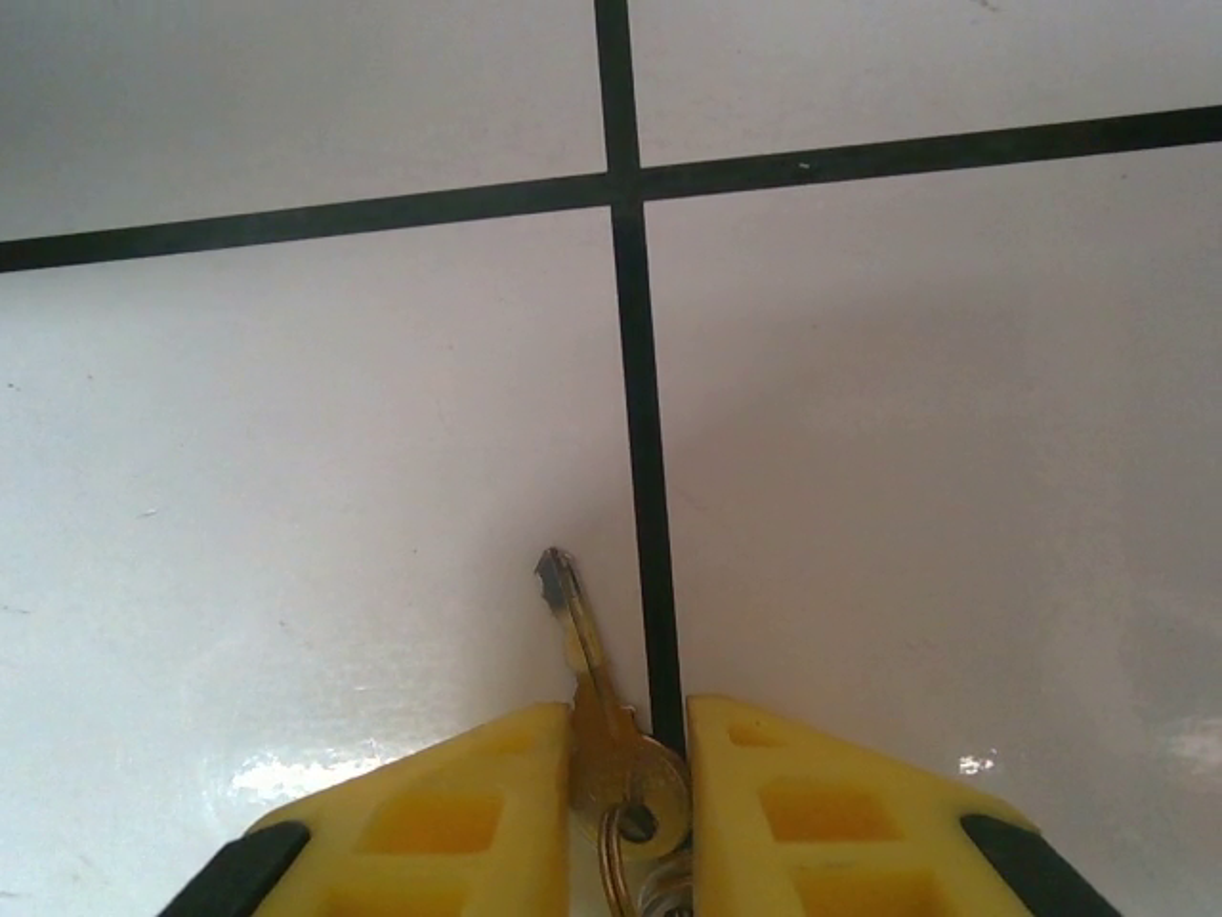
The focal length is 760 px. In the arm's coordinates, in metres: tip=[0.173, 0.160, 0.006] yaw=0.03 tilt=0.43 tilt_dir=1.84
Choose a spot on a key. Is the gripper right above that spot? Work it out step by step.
Key: pixel (585, 698)
Where the gripper would land: (627, 745)
Offset right in the picture ≈ -0.006 m
Offset up in the picture ≈ 0.006 m
Picture right, in the arm's axes = (cos(yaw), sin(yaw)) = (cos(0.03), sin(0.03)) = (1.000, 0.030)
Picture up, in the arm's axes = (-sin(yaw), cos(yaw)) = (-0.030, 1.000)
Move = offset right × picture right + offset up × picture up = -0.006 × (1.000, 0.030) + 0.006 × (-0.030, 1.000) = (-0.006, 0.006) m
Target = tip + move = (0.173, 0.160) + (-0.006, 0.006) = (0.167, 0.166) m
Length of the move = √((-0.006)² + 0.006²) = 0.008 m
Lined up (within 0.02 m)? 0.008 < 0.02, so yes
